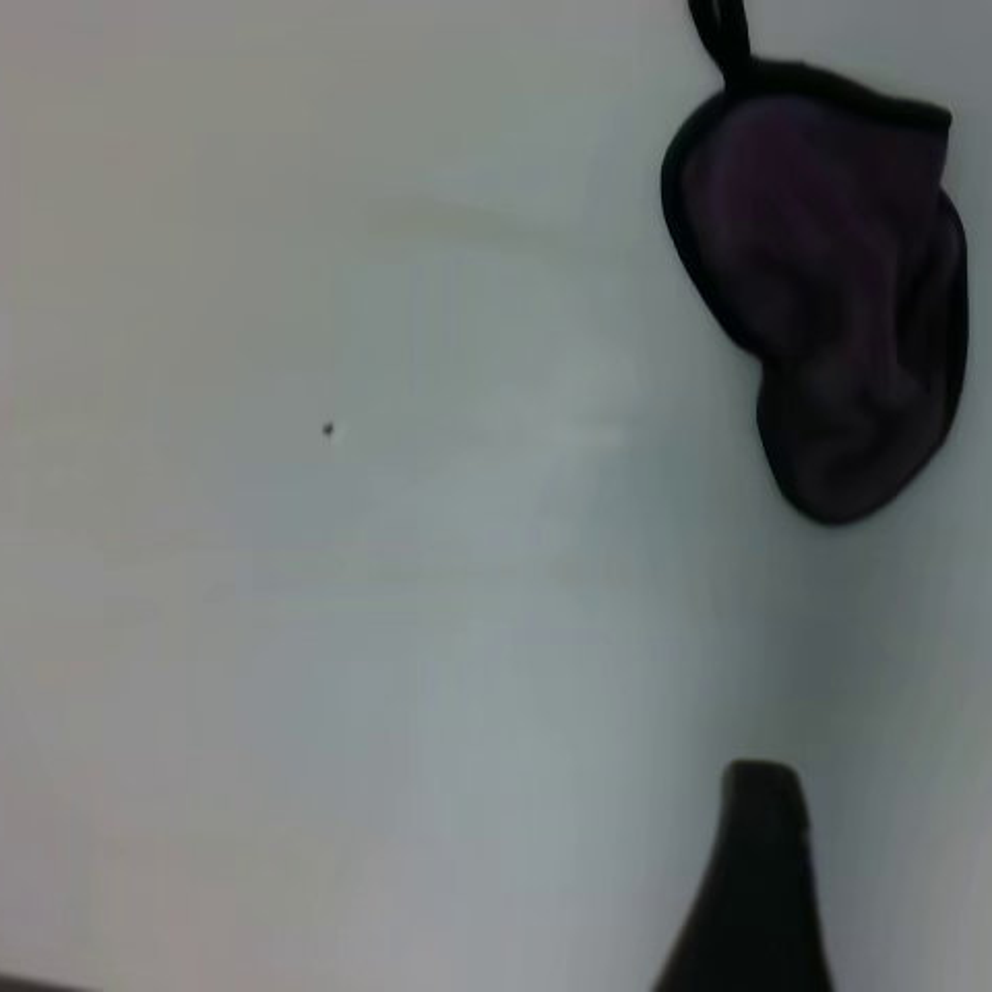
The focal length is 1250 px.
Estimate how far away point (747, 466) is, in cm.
48.1
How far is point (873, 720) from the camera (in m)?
0.493
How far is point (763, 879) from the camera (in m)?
0.101
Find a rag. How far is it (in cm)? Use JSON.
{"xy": [827, 311], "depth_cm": 45.5}
